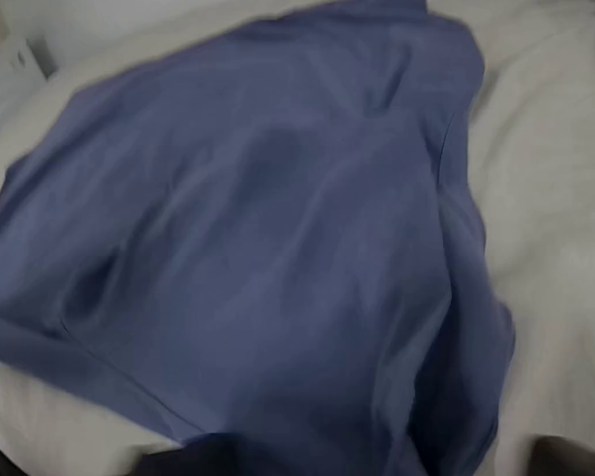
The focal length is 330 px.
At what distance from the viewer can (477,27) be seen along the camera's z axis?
205 mm

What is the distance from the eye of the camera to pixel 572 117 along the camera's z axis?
0.14 m

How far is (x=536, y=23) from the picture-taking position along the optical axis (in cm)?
20.8

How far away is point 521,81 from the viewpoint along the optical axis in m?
0.16

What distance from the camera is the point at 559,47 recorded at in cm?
18.3

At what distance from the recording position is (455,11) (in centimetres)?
22.3
